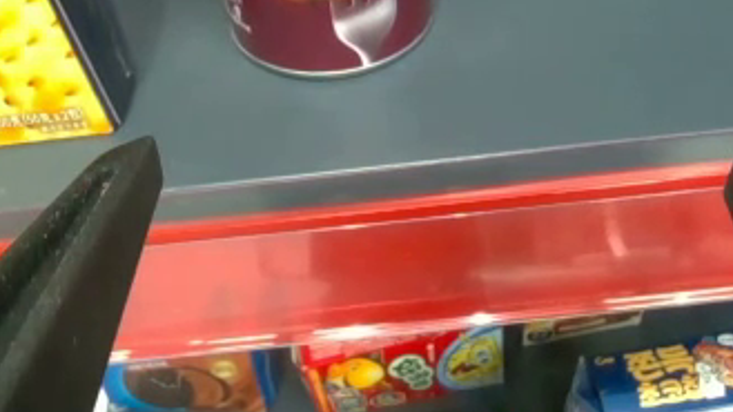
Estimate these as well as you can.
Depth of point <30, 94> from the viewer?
19.4 centimeters
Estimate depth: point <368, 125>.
20.2 centimeters
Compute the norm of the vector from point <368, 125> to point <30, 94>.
9.0 centimeters
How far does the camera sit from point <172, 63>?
22.5 centimeters
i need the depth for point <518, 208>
18.6 centimeters
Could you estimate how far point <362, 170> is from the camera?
19.2 centimeters
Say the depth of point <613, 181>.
18.8 centimeters
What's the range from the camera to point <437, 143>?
19.7 centimeters
